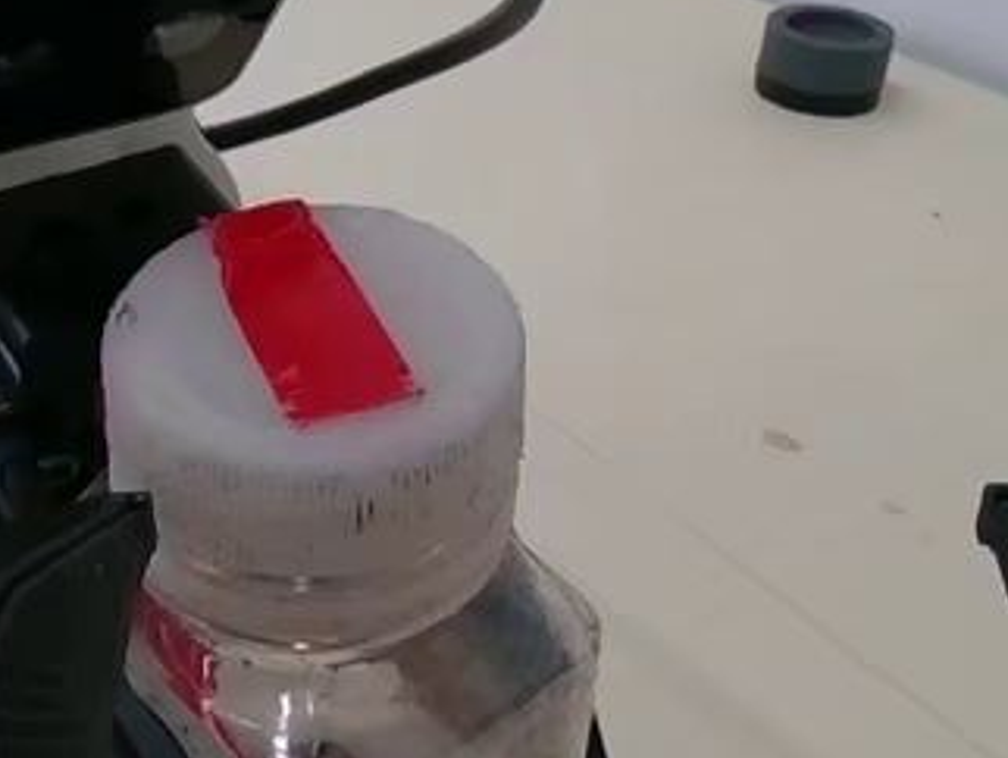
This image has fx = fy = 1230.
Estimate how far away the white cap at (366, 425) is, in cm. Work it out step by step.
Physical span ≈ 3.9 cm
Edges: (108, 425), (521, 425)
Span in the image = 521 − 108 = 413 px
Depth = focal length × physical span ÷ span in the image = 1230 × 3.9 ÷ 413 = 11.6 cm
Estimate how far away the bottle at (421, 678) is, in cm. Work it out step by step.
Physical span ≈ 4.8 cm
Edges: (146, 699), (592, 666)
Span in the image = √((592 − 146)² + (699 − 666)²) = 447 px
Depth = focal length × physical span ÷ span in the image = 1230 × 4.8 ÷ 447 = 13.2 cm
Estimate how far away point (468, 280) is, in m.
0.124
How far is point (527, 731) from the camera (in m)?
0.130
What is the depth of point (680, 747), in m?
0.299
